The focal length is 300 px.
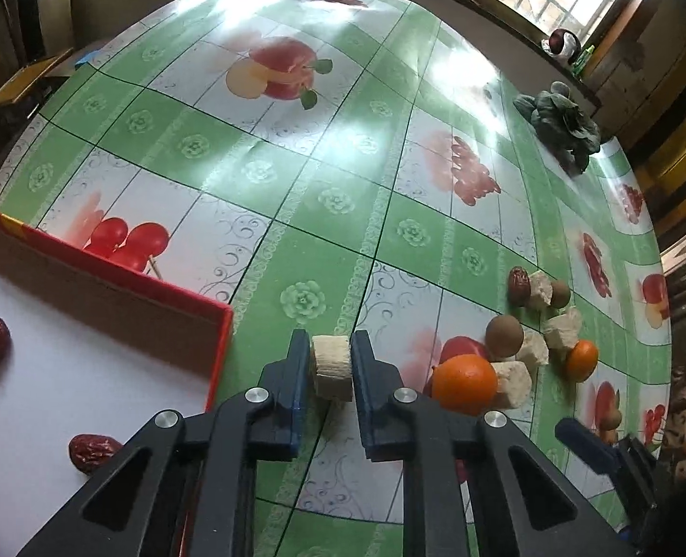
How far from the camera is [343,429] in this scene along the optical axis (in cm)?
12.5

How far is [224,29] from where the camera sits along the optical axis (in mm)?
180

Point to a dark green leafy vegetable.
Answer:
(561, 121)

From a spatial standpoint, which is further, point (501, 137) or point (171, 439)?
point (501, 137)

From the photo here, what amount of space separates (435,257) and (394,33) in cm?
29.5

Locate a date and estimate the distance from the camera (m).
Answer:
(519,284), 0.181 m

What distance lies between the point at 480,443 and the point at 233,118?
223 mm

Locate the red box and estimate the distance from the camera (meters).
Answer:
(223, 340), 0.099 meters

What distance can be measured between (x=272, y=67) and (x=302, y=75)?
2.6 centimetres

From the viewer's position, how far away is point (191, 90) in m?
0.165

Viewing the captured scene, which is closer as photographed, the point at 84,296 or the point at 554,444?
the point at 84,296

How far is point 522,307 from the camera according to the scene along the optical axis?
19.1cm

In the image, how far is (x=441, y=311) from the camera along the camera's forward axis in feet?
0.550

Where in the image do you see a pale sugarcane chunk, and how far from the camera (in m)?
(330,366), 0.107 m

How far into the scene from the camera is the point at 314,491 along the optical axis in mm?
109

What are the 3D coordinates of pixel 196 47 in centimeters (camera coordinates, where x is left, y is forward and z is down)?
(12.0, 16.8, -19.2)

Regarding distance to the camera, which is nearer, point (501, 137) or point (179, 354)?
point (179, 354)

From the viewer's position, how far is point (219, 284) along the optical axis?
0.449ft

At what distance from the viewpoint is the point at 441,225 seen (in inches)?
7.71

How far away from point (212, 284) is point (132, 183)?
0.287ft

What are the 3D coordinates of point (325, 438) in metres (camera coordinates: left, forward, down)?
(0.007, 0.121, 0.073)
